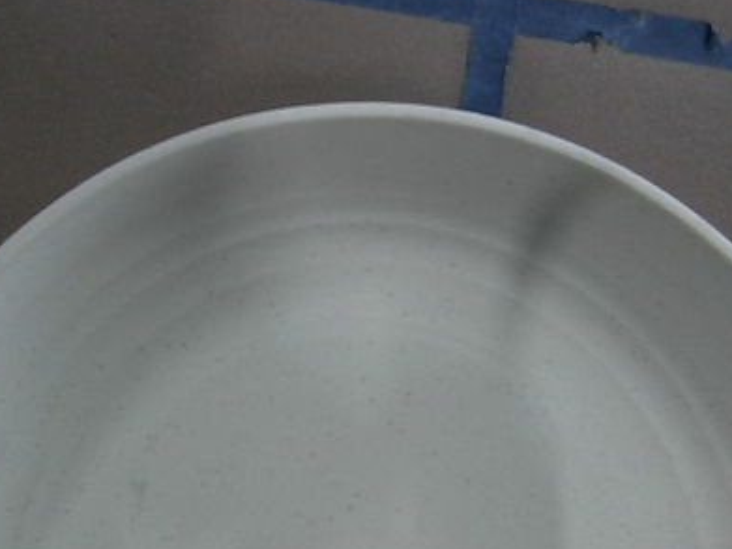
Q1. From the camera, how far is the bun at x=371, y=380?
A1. The camera can't see the bun from here.

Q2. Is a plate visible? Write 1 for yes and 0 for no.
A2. 1

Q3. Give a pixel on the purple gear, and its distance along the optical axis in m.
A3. I don't see a purple gear.

